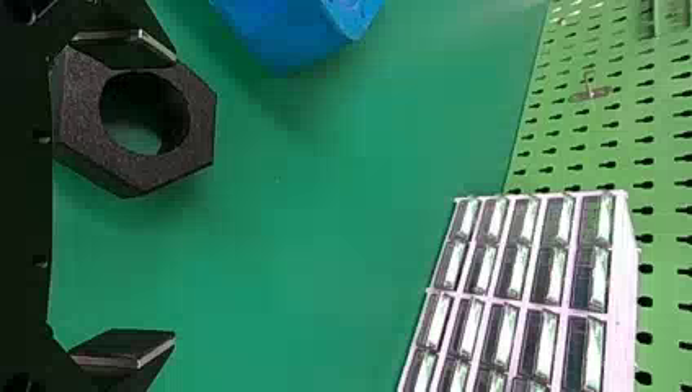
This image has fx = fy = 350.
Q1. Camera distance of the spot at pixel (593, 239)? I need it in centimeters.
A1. approx. 40.4 cm

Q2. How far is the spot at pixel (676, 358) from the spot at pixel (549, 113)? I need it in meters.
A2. approx. 0.517 m

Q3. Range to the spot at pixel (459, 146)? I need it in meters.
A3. approx. 0.593 m

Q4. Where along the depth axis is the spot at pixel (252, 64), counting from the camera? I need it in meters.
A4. approx. 0.316 m

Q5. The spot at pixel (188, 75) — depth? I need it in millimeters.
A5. approx. 228 mm

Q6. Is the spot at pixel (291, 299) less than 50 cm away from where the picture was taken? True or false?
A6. true

